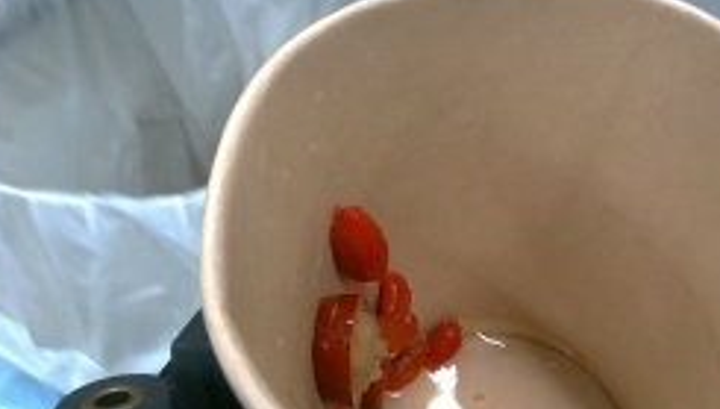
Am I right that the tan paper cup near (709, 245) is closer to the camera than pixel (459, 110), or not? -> yes
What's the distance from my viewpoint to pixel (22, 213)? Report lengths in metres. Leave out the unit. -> 0.228
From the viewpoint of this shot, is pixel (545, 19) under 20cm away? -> yes
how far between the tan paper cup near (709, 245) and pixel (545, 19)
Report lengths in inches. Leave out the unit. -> 1.7
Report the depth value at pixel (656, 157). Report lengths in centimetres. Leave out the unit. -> 10.3
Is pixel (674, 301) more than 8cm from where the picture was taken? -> yes
